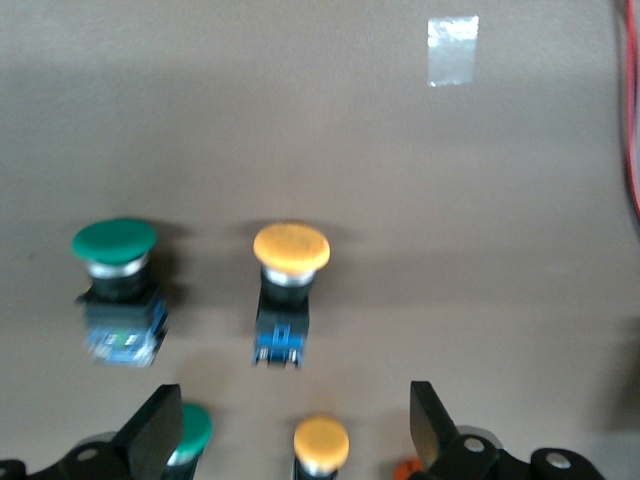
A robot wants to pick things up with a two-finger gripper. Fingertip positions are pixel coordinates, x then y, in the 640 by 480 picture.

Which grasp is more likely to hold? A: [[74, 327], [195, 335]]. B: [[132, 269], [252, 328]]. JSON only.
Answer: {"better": "A", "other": "finger_hits_object"}

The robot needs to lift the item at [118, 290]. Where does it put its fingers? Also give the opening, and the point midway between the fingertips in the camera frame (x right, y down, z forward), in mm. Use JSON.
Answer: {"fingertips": [[68, 284], [180, 291]], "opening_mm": 63, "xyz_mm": [-115, 25, 223]}

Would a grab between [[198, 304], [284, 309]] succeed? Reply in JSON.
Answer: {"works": false, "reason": "finger_hits_object"}

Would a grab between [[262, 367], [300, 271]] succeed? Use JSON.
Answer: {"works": false, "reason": "finger_hits_object"}

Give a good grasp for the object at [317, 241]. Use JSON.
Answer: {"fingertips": [[240, 286], [327, 290]]}

